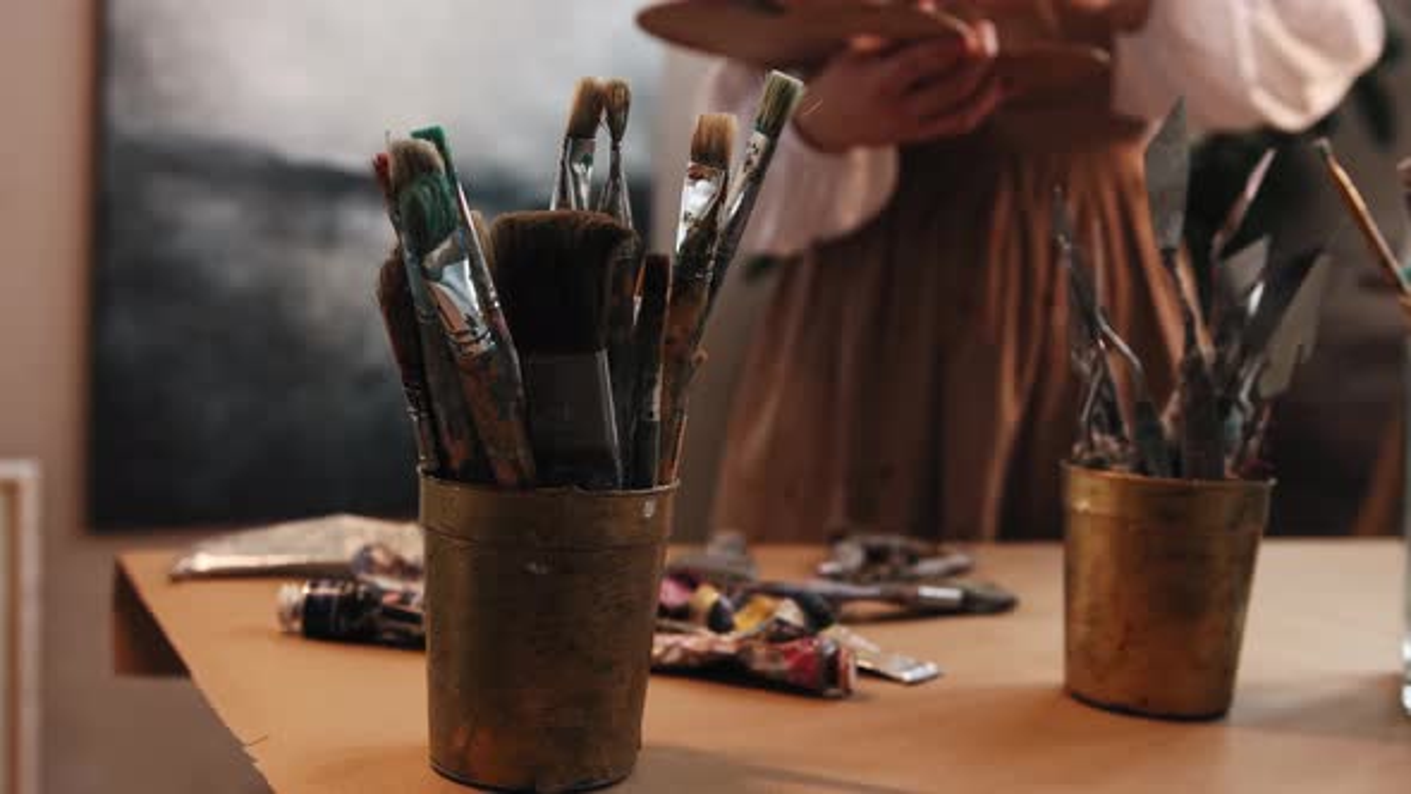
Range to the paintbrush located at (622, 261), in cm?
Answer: 82.4 centimeters or so.
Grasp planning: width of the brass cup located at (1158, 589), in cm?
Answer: Maybe 10.5 centimeters.
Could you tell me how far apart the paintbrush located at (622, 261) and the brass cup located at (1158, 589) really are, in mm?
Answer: 294 millimeters or so.
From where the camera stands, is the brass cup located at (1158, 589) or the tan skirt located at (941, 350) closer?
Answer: That would be the brass cup.
